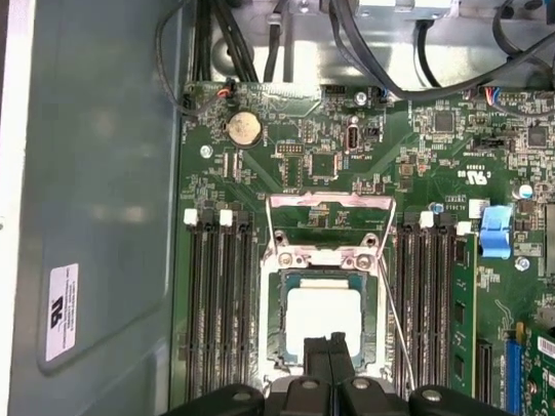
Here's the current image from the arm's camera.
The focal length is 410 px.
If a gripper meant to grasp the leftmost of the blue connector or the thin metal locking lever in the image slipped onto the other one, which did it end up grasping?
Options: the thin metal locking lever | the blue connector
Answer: the blue connector
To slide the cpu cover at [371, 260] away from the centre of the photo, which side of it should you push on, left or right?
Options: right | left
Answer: left
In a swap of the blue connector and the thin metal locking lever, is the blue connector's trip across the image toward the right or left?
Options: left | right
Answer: left
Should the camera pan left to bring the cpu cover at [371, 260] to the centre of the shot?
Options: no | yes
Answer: no
